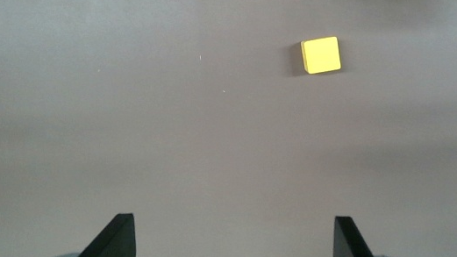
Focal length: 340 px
- How should the TCP move, along its own three axes, to reach the yellow block? I need it in inches.
- 4.2 inches to the right / 3.6 inches up / 14.1 inches forward
